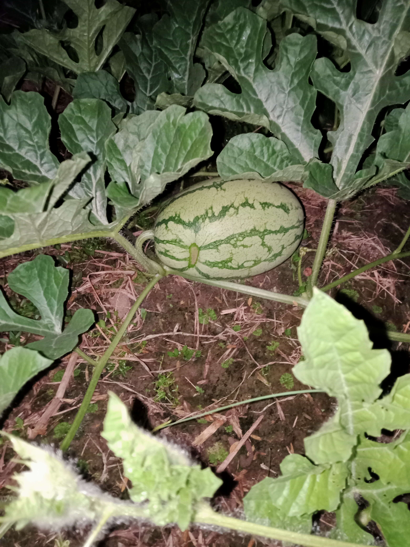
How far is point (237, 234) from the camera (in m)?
0.546
